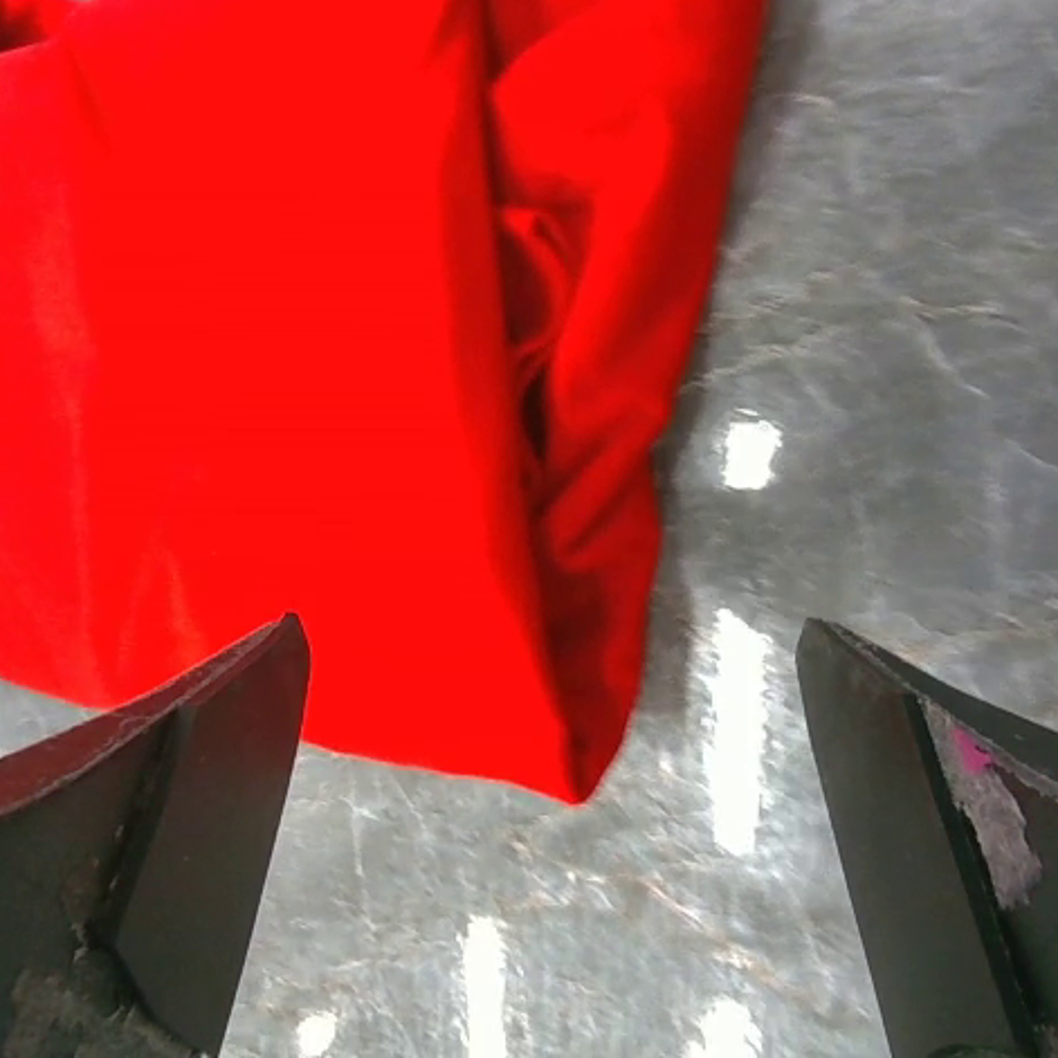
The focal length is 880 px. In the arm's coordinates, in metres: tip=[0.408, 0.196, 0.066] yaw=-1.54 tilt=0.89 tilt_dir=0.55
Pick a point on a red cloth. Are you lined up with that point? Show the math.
Red cloth: pixel (290, 293)
Going straight down, the gripper lands at: (678, 590)
Offset right in the picture ≈ -0.082 m
Offset up in the picture ≈ 0.067 m
Picture right, in the arm's axes = (cos(yaw), sin(yaw)) = (cos(-1.54), sin(-1.54)) = (0.031, -1.000)
Picture up, in the arm's axes = (-sin(yaw), cos(yaw)) = (1.000, 0.031)
Move = offset right × picture right + offset up × picture up = -0.082 × (0.031, -1.000) + 0.067 × (1.000, 0.031) = (0.064, 0.084) m
Target = tip + move = (0.408, 0.196) + (0.064, 0.084) = (0.472, 0.280) m
Distance to move = √(0.064² + 0.084²) = 0.106 m
Lined up (within 0.02 m)? 0.106 ≥ 0.02, so no
